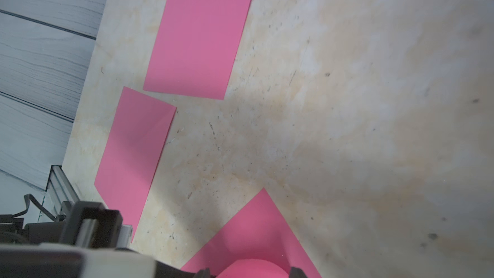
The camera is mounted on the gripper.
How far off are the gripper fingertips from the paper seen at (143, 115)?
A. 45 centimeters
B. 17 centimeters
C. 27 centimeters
C.
